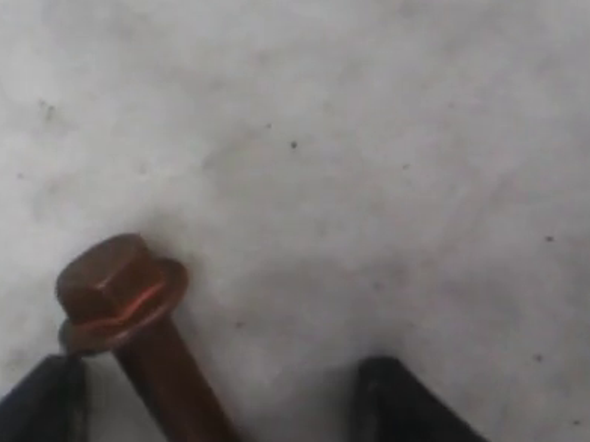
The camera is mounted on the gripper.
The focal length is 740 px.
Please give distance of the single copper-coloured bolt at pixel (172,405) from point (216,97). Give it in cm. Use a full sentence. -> Measured in 3D, the distance from the single copper-coloured bolt at pixel (172,405) to point (216,97) is 4.7 centimeters.
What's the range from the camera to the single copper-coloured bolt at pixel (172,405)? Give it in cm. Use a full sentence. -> Relative to the camera, the single copper-coloured bolt at pixel (172,405) sits at a depth of 11.3 centimeters.
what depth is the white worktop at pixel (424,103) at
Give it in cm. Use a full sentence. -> From where the picture was taken, the white worktop at pixel (424,103) is about 10.9 centimeters away.
